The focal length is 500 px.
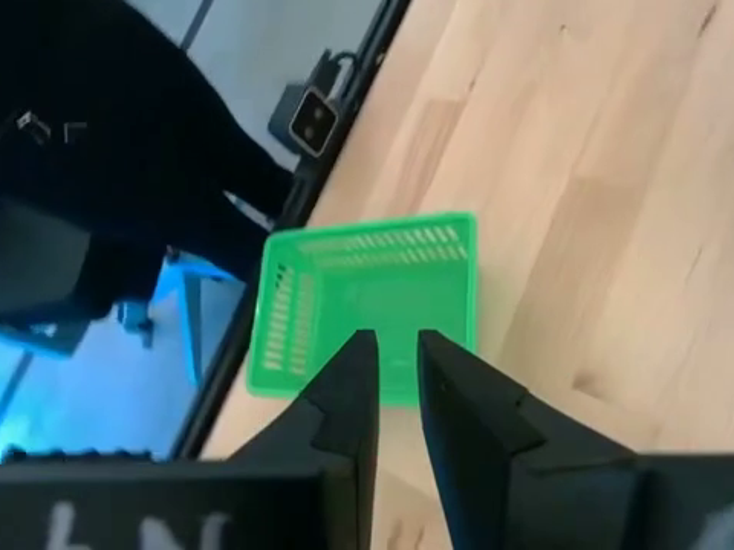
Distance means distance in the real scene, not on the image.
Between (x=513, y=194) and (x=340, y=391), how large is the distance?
30.6 centimetres

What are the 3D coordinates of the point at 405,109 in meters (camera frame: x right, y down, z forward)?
(0.033, -0.142, 0.421)

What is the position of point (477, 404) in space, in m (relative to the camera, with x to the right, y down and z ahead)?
(0.016, 0.019, 0.072)

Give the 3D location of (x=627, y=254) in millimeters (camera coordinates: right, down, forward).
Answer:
(160, -13, 302)

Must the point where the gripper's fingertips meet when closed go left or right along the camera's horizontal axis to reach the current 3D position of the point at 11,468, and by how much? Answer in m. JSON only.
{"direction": "left", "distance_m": 0.033}

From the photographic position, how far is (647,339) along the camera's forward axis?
28.2 cm

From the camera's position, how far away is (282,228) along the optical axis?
1.425 feet

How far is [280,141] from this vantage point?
40.6 cm

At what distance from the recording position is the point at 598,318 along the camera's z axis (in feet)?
0.976

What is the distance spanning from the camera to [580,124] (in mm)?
343

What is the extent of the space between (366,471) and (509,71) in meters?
0.383

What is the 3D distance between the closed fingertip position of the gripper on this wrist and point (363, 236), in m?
0.218

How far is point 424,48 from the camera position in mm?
433

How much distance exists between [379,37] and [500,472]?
0.459 metres

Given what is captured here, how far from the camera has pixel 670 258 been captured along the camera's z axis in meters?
0.290

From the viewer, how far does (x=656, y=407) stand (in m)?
0.269

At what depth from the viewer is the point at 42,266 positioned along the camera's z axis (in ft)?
2.864

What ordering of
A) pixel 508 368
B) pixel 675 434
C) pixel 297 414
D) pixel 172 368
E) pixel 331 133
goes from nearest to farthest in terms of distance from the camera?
pixel 297 414, pixel 675 434, pixel 508 368, pixel 331 133, pixel 172 368

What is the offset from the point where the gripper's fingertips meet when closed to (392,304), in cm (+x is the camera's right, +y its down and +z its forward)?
(1.0, 0.3, 24.8)

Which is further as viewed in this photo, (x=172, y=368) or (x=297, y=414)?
(x=172, y=368)

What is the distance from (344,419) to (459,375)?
0.025m

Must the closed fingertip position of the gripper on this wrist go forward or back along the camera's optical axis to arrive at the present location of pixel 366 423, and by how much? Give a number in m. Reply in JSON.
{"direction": "back", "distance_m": 0.044}

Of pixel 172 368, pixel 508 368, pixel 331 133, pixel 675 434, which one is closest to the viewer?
pixel 675 434

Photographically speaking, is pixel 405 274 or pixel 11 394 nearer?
pixel 405 274

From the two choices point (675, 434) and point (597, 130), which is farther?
point (597, 130)

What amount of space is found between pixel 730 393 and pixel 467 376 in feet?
0.822

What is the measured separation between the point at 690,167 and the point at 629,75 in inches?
3.23
